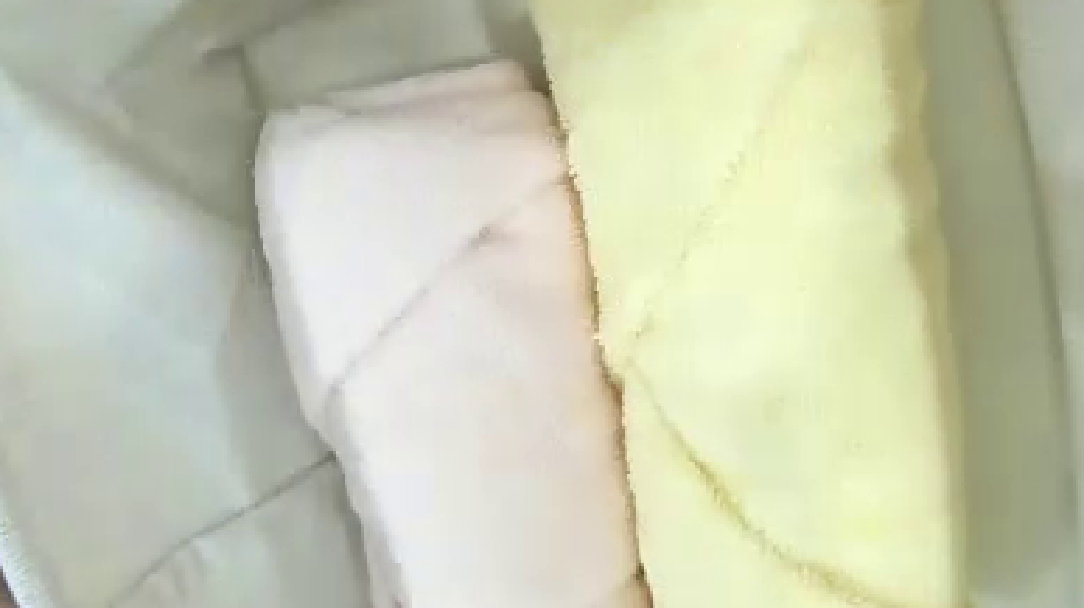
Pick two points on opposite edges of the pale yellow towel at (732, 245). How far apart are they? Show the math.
Physical span: about 6.9 cm
Edge pixels: (594, 276), (936, 201)
Apparent span = sqrt((936 - 594)^2 + (276 - 201)^2) = 350 px
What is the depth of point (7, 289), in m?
0.176
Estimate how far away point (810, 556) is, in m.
0.207
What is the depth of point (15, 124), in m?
0.177
